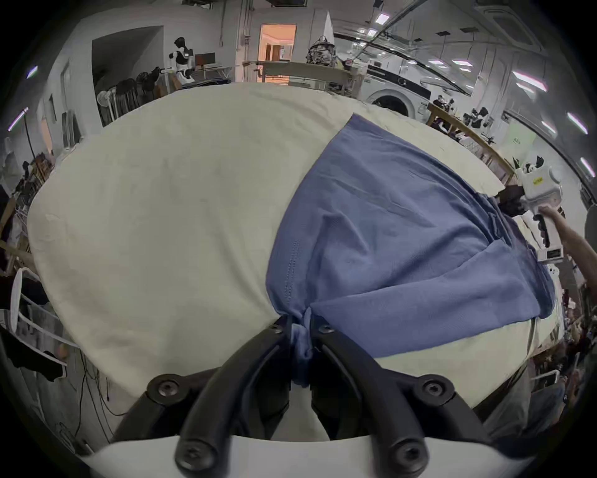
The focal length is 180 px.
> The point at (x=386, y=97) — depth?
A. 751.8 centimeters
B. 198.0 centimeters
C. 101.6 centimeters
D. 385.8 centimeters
C
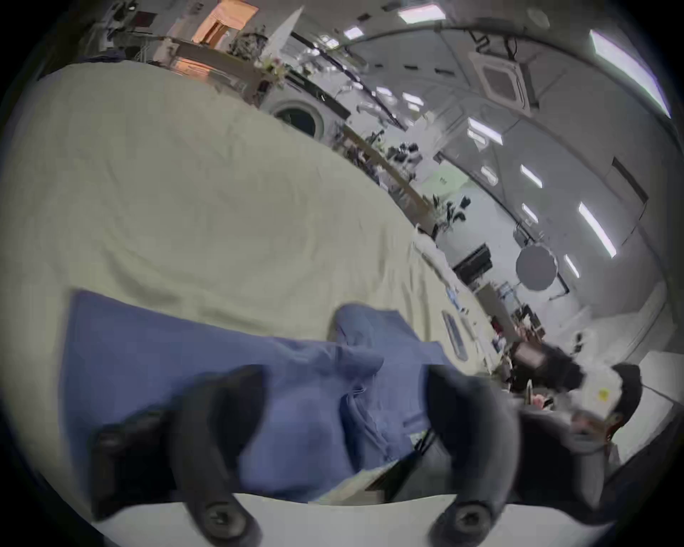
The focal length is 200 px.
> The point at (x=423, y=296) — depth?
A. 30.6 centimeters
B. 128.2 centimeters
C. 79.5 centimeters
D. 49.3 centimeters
D
